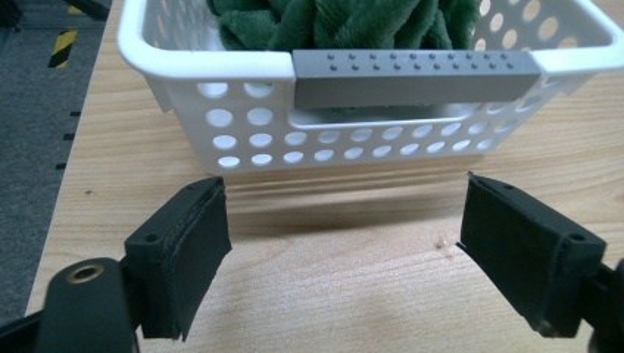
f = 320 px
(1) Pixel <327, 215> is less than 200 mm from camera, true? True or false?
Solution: true
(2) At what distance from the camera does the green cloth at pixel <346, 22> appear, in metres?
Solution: 0.121 m
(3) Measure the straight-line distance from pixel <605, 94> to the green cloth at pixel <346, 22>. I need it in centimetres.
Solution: 20.9 cm
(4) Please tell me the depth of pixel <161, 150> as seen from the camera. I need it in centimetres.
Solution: 15.8 cm
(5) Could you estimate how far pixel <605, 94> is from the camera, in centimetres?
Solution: 21.5 cm
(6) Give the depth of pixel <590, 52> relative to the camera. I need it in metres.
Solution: 0.108 m
